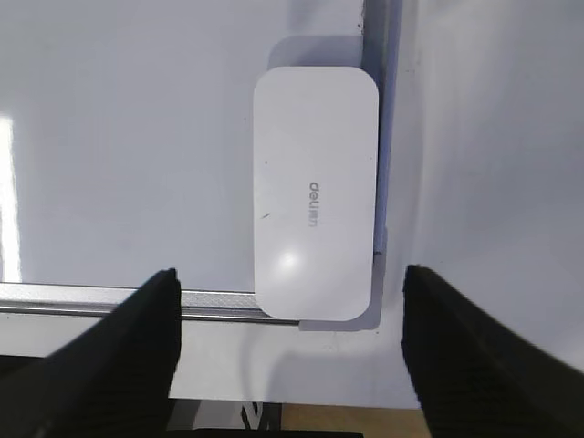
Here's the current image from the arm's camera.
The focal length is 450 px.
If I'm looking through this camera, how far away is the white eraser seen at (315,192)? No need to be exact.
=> 222 millimeters
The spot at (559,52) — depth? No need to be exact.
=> 246 millimeters
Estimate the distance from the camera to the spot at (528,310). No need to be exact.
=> 279 millimeters
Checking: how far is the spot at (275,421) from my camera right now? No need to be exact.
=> 315 millimeters
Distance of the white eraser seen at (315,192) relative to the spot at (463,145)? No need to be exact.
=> 97 millimeters
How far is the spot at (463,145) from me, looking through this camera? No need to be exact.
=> 258 millimeters
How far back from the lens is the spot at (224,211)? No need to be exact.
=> 258 millimeters
